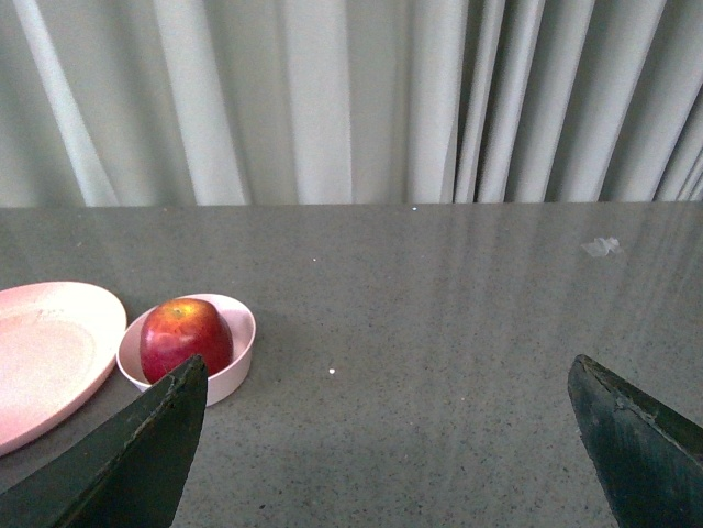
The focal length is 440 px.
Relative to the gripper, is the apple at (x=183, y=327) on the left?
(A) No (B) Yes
B
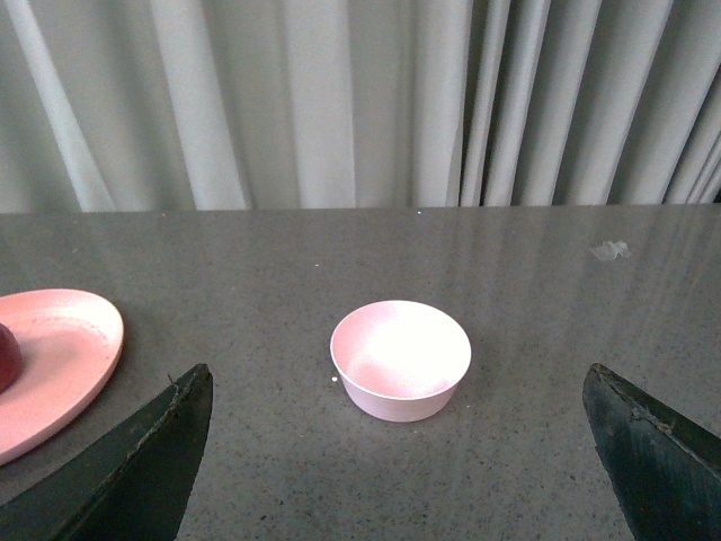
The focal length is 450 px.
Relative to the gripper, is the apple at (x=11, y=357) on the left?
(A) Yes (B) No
A
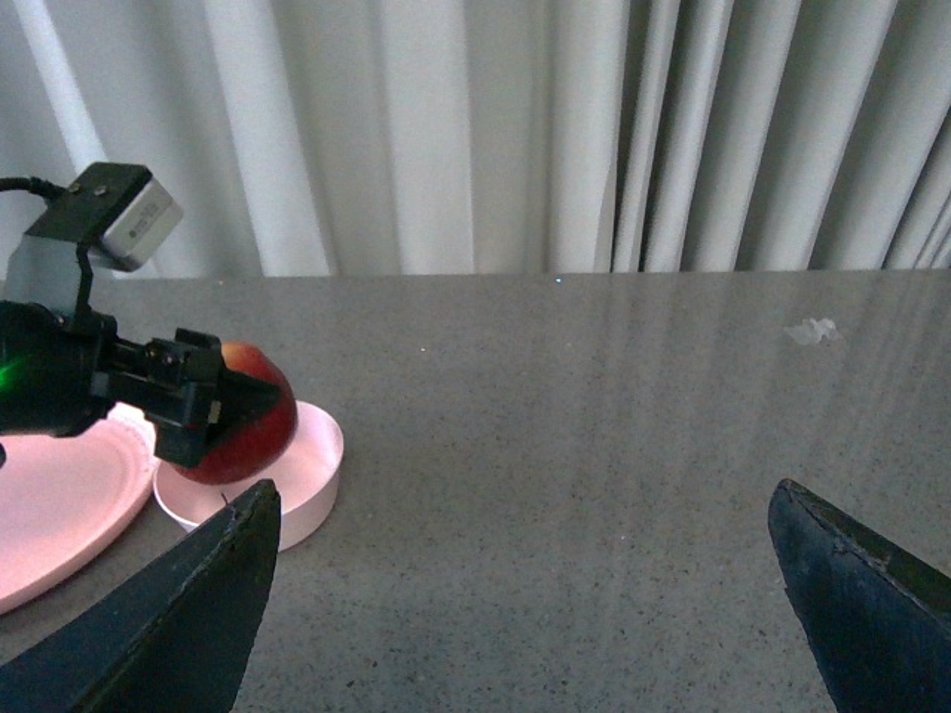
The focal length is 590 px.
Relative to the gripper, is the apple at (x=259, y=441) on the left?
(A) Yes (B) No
A
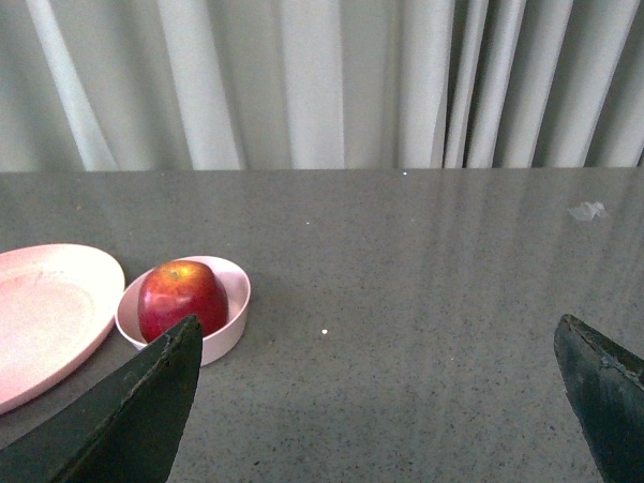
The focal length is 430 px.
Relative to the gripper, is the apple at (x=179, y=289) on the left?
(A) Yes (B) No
A
